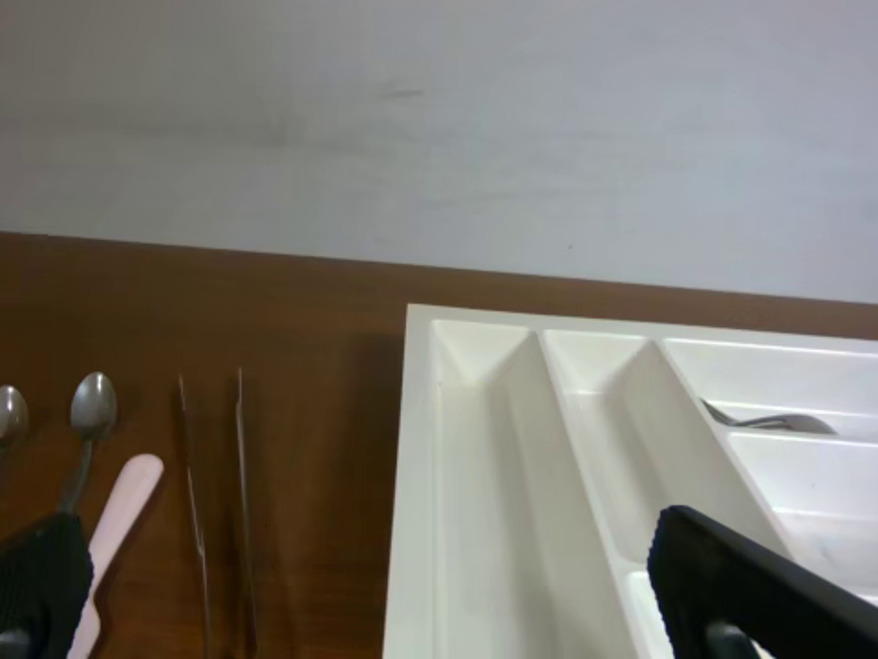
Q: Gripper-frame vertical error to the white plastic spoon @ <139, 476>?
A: Down 14.8 cm
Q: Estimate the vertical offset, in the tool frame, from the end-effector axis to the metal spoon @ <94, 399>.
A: Down 13.1 cm
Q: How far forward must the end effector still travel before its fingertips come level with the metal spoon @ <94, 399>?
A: 24.4 cm
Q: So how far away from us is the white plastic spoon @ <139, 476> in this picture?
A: 33.4 cm
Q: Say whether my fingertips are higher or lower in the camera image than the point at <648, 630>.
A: Higher
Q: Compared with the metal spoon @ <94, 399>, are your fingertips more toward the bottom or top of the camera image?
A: Bottom
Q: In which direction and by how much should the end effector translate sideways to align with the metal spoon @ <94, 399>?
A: Left 17.7 cm
